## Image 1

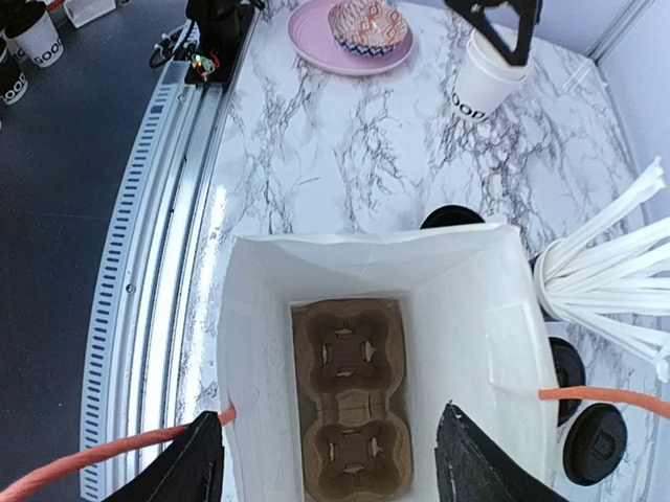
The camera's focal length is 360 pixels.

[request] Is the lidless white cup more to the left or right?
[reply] right
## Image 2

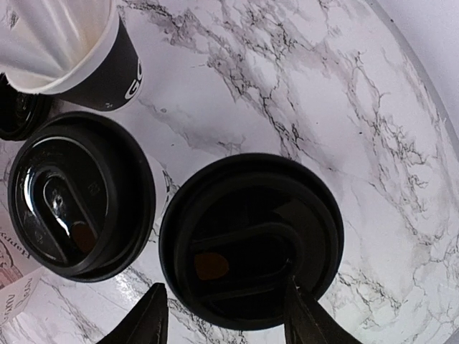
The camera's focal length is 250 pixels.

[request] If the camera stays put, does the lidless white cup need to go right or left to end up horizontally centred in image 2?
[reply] right
